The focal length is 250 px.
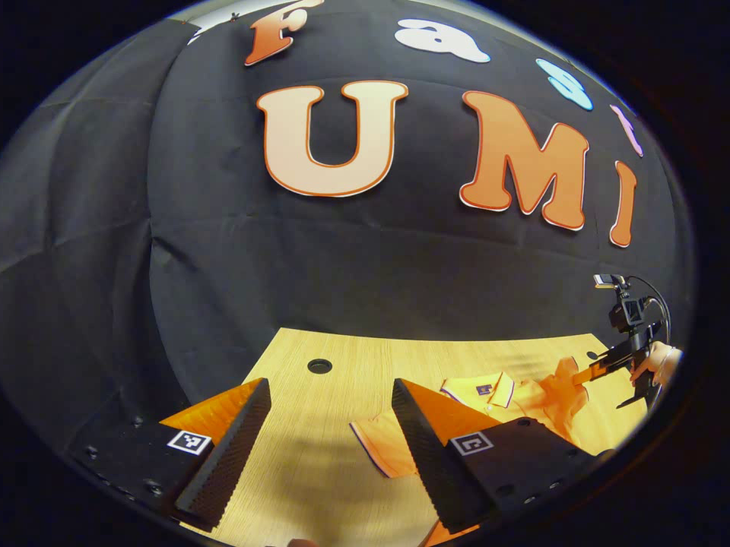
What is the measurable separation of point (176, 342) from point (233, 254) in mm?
344

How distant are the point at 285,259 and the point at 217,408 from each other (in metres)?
0.432

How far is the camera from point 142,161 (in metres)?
0.351

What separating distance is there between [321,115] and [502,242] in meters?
0.440

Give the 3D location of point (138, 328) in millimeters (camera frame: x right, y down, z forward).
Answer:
(-567, 159, 399)

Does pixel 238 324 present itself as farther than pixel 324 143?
Yes

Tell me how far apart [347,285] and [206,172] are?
0.433 metres

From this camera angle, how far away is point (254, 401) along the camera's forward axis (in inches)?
3.97

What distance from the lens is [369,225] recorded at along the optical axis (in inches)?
17.77

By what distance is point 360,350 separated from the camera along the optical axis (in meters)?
0.446

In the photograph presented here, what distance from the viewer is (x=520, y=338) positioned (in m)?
0.520

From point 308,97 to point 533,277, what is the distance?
0.625 m

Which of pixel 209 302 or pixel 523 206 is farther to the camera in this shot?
pixel 209 302

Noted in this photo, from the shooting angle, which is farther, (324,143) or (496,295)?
(496,295)

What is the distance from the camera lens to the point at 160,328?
468 mm

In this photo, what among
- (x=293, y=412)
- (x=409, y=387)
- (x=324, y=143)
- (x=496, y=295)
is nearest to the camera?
(x=409, y=387)

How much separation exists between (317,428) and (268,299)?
35.2 cm

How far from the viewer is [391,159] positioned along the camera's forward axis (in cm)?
38.4

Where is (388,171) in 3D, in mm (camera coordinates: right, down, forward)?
(46, -204, 395)

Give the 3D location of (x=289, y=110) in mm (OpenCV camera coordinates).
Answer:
(-129, -356, 348)

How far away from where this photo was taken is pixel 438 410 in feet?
0.323

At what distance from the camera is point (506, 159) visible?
36.0 cm

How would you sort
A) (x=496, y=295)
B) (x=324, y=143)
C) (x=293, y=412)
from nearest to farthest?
(x=293, y=412)
(x=324, y=143)
(x=496, y=295)
